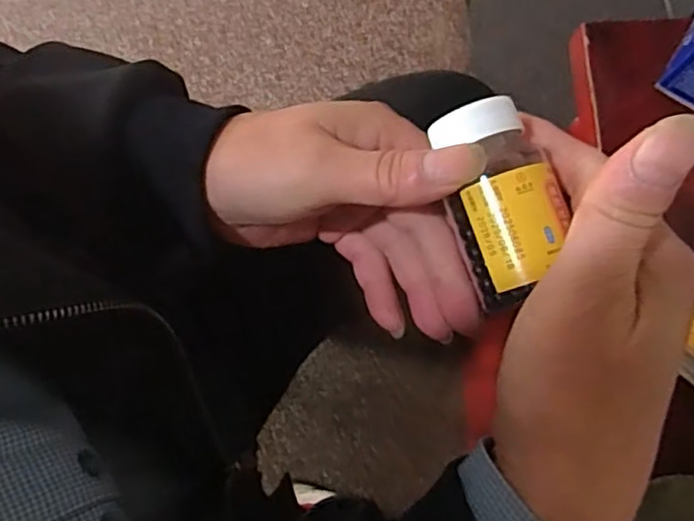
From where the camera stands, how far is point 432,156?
23.8cm

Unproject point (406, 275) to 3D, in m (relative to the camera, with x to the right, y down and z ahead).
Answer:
(0.026, 0.006, 0.295)

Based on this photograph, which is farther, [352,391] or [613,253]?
[352,391]

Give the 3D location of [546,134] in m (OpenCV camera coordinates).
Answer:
(0.077, -0.049, 0.255)

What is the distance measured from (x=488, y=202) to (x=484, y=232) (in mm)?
11

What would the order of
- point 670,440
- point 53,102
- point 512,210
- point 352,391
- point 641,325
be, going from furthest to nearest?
1. point 352,391
2. point 670,440
3. point 53,102
4. point 512,210
5. point 641,325

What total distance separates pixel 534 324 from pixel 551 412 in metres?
0.026

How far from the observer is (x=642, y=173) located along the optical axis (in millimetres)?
190

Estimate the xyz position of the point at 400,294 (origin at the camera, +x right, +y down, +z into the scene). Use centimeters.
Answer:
(2.4, 1.5, 29.7)

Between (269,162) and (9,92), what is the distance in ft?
0.384

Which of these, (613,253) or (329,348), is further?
(329,348)

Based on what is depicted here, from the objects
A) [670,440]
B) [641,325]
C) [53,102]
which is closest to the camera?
[641,325]

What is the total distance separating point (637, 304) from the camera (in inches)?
7.64

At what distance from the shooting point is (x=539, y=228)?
0.232 metres

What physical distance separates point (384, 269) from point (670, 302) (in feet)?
0.414

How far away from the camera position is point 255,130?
0.251 metres

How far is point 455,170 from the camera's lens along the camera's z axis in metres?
0.234

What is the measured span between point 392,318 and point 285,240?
61mm

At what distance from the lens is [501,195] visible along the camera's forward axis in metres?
0.233

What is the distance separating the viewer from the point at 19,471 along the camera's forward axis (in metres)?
0.223

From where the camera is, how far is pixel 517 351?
0.204 meters

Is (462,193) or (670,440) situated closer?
(462,193)

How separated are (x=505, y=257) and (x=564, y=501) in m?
0.080
